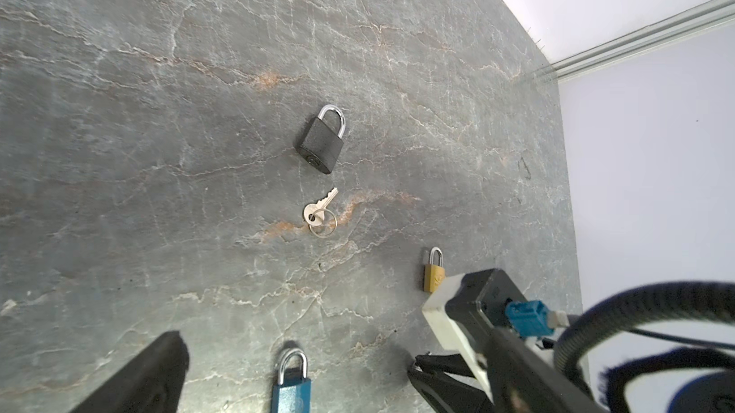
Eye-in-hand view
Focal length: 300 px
direction to move the brass padlock near (x=433, y=270) to reach the ringed key near (x=319, y=214), left or right: left
In this photo, the way the brass padlock near (x=433, y=270) must go, left or right, to reach the black padlock near (x=320, y=138) is left.
Sliding the ringed key near (x=319, y=214) over to the black padlock near (x=320, y=138) would move it in the image in this vertical direction: up.
Toward the brass padlock near (x=433, y=270), the black padlock near (x=320, y=138) must move in the image in this vertical direction: down.
